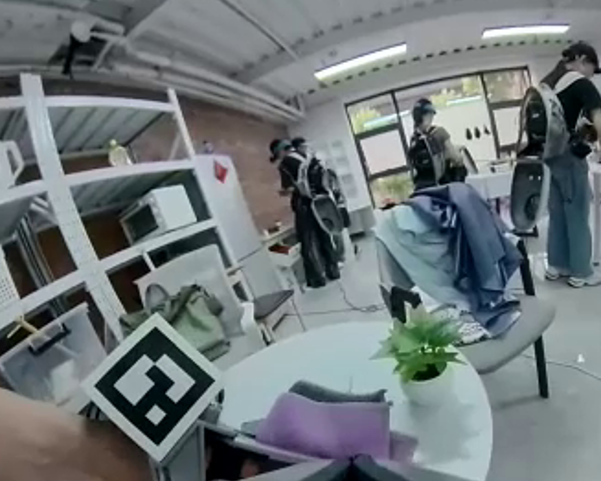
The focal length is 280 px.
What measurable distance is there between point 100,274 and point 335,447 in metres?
1.371

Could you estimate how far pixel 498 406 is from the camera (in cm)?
76.5

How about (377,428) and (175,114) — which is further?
(175,114)

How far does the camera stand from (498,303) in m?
0.711

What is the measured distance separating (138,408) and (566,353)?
5.022 ft

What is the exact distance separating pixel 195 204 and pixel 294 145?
4.806ft

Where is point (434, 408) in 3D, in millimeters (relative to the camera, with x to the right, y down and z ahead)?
(142, 176, 236)

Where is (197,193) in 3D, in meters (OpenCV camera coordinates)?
(-0.711, -0.339, 1.994)

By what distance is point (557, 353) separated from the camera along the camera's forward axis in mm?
867

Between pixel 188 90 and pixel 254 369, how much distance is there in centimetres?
312.0

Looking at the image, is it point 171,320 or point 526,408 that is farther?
point 171,320

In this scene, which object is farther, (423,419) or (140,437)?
(423,419)

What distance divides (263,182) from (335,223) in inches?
57.14

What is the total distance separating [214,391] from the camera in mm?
149

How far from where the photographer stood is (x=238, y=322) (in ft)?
4.193

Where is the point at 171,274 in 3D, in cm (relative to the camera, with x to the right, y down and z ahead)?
(-62.6, 14.1, 133.7)

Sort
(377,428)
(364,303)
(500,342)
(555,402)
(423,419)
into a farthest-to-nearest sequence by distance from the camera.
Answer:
(364,303)
(555,402)
(500,342)
(423,419)
(377,428)

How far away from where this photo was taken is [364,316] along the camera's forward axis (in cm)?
195.8

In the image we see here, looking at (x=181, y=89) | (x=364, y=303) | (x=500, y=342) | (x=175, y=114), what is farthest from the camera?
(x=181, y=89)

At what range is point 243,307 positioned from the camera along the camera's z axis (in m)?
1.275

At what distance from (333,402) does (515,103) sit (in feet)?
18.082

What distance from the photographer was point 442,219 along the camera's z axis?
2.693ft

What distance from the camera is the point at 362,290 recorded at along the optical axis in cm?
247.5
